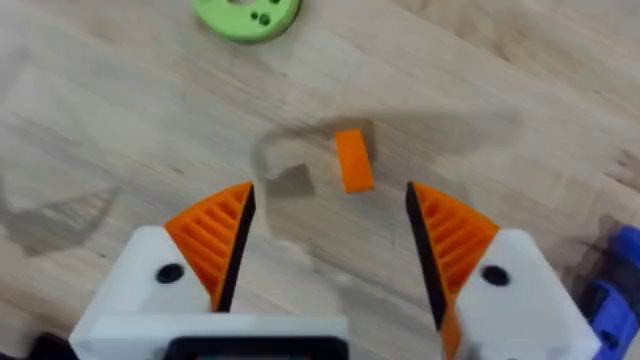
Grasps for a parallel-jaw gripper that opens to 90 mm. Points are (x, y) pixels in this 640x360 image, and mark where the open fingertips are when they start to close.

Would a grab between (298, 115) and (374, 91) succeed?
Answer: No

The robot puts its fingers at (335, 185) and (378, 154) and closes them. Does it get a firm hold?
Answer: Yes

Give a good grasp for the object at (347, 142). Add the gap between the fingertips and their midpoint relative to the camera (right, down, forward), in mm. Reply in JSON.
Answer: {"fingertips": [[323, 162], [381, 153]], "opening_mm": 41, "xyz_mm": [20, -12, 261]}

